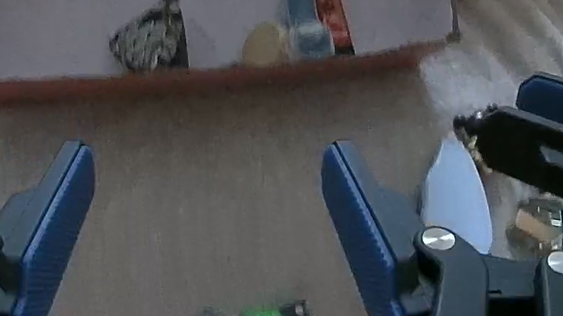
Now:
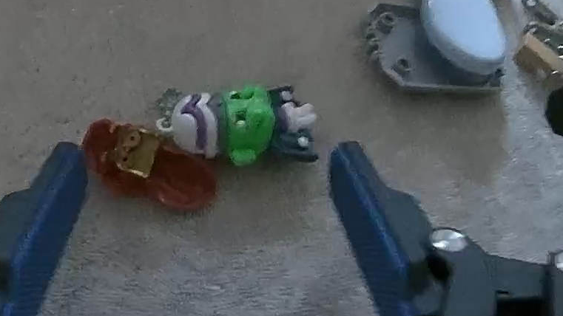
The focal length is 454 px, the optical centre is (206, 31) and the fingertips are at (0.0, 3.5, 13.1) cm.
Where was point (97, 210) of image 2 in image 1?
out of view
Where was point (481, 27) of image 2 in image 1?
[474, 220]
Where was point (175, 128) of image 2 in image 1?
out of view
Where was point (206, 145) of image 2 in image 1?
out of view
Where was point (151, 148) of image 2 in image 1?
out of view
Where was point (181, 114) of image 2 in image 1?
out of view
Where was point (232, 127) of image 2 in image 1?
out of view
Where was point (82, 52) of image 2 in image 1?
[131, 277]
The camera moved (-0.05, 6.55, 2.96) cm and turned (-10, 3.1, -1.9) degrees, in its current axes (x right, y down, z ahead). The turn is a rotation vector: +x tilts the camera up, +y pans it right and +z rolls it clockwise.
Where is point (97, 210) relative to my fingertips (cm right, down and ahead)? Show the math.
In image 1: out of view, so can't triangulate
Depth ≈ 12.6 cm
Right of the camera ≈ -3.3 cm
Down from the camera ≈ 5.4 cm
Offset = (right, down, depth) − fingertips = (-3.3, 5.4, 12.6) − (0.0, 3.5, 13.1) = (-3.3, 1.9, -0.5) cm
Would closing now pinch that exact spot? maybe
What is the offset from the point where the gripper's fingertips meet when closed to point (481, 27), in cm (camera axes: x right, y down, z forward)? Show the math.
In image 1: (474, 220)
Lens distortion: too large to triangulate
Depth ≈ 16.1 cm
Right of the camera ≈ 11.2 cm
Down from the camera ≈ -0.1 cm
Offset = (right, down, depth) − fingertips = (11.2, -0.1, 16.1) − (0.0, 3.5, 13.1) = (11.2, -3.6, 3.0) cm
Would closing now pinch that exact spot? no
